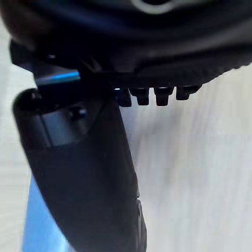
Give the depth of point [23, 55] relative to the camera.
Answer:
55 millimetres
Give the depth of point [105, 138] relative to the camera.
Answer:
60 millimetres
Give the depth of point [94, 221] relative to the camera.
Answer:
68 millimetres
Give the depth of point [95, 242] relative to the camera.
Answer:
73 millimetres
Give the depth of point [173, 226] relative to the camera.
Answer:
197 millimetres
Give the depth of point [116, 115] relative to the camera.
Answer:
67 millimetres
